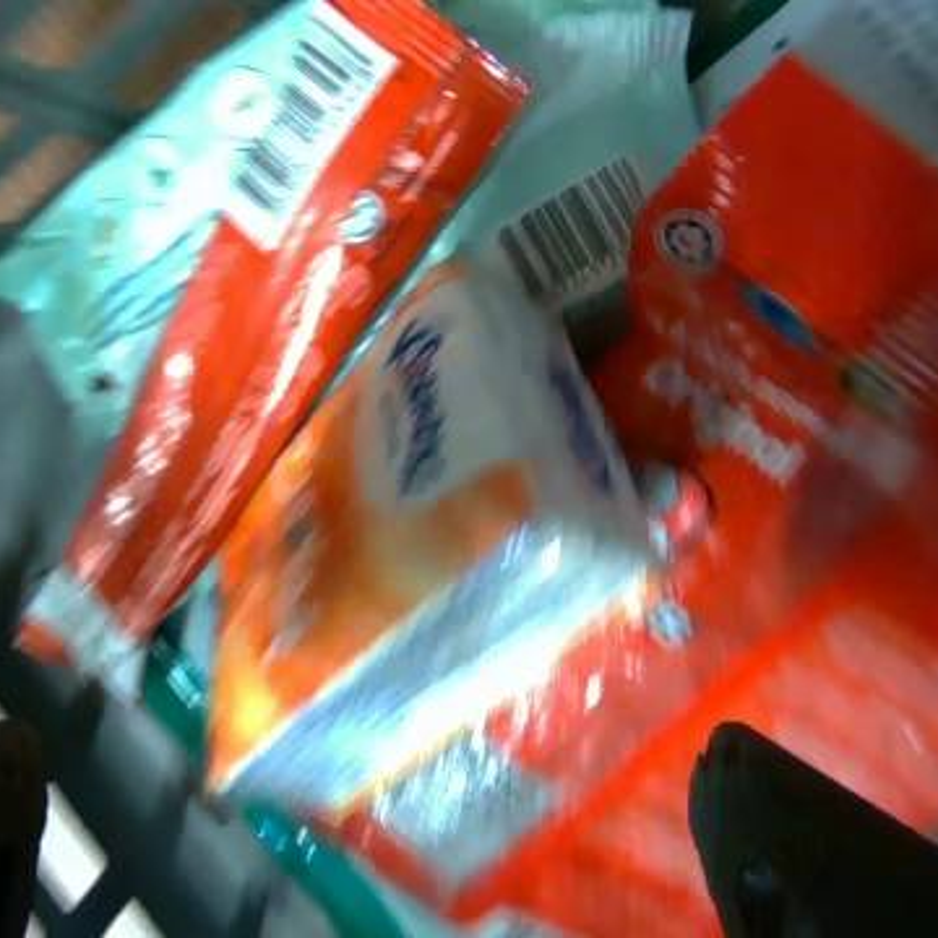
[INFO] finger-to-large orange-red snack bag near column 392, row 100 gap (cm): 9
